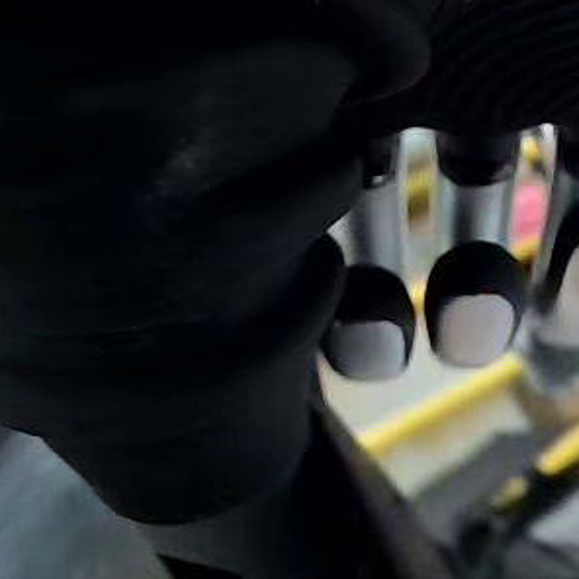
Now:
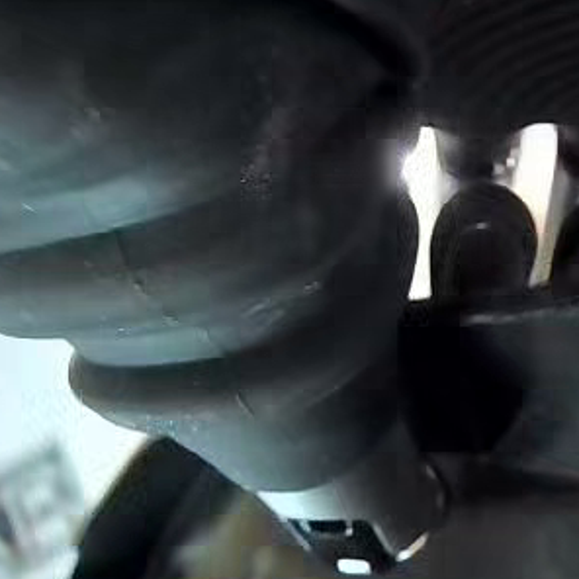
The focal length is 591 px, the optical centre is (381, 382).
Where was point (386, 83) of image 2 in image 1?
on the gripper
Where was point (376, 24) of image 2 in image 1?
on the gripper
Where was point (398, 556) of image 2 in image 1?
on the gripper
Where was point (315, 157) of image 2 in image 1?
on the gripper
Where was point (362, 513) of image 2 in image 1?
on the gripper
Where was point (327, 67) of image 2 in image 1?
on the gripper
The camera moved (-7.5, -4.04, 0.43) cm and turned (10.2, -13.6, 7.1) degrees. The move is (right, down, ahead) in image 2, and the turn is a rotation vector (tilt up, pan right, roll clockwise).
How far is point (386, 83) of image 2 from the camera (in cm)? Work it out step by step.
Same point in image 1: it moves with the camera, so can't triangulate
Depth by eye ≈ 6.0 cm
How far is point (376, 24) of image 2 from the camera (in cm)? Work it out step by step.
Same point in image 1: it moves with the camera, so can't triangulate
Depth by eye ≈ 5.4 cm
